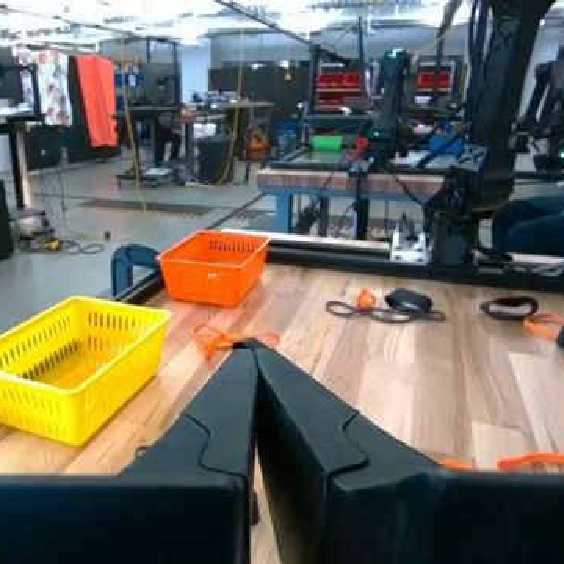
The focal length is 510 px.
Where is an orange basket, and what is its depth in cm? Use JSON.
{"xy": [224, 249], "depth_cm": 77.3}
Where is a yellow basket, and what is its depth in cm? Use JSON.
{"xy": [60, 370], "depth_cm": 47.3}
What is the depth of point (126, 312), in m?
0.482
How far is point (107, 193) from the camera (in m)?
5.545
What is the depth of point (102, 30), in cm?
494.4
